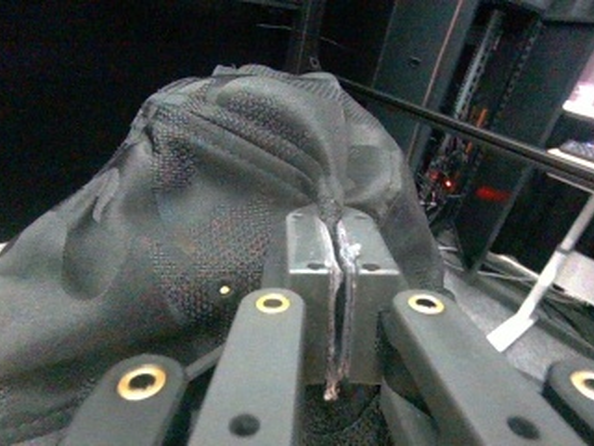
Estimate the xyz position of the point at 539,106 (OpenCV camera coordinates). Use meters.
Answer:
(0.899, -0.431, 1.516)

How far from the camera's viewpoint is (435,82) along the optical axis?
1.342 metres

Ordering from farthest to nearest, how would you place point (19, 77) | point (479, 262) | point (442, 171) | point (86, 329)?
point (442, 171) > point (479, 262) > point (19, 77) > point (86, 329)

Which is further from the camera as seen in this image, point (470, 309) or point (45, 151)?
point (470, 309)

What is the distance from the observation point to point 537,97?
1.559 metres

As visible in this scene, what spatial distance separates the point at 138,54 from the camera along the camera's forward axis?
113.4cm

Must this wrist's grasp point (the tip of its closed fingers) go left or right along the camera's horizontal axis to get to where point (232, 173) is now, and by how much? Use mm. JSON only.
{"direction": "left", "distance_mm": 26}

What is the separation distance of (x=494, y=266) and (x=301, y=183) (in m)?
2.136

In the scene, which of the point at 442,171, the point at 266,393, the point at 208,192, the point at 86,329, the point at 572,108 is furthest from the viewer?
the point at 442,171

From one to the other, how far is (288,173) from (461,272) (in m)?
1.997

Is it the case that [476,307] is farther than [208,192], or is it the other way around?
[476,307]

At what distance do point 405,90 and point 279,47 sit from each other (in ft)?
1.516

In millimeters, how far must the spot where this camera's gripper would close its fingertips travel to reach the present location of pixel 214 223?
31

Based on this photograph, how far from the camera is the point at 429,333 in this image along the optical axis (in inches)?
2.57

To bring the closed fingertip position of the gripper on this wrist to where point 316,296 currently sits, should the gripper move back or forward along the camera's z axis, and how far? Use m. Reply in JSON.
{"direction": "back", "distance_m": 0.031}

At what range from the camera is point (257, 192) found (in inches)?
5.04

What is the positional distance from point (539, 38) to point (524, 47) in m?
0.065

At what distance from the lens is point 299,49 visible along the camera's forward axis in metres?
1.383

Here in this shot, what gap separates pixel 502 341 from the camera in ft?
5.059

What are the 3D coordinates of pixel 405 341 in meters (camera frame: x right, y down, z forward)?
(0.018, 0.020, 0.068)

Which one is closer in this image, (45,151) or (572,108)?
(45,151)

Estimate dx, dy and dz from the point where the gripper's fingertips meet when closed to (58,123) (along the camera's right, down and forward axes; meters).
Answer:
(-0.673, -0.284, 0.990)

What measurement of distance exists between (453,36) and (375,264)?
1413mm

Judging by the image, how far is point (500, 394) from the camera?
0.054 metres

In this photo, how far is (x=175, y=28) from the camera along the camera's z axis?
1.159m

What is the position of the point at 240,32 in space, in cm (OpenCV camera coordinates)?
(-18.2, -61.1, 128.5)

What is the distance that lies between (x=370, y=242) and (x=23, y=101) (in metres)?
1.231
